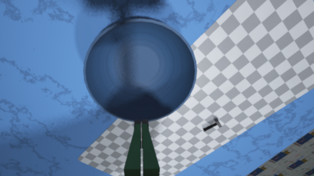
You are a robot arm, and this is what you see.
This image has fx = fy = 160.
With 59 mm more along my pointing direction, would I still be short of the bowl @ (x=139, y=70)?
Yes
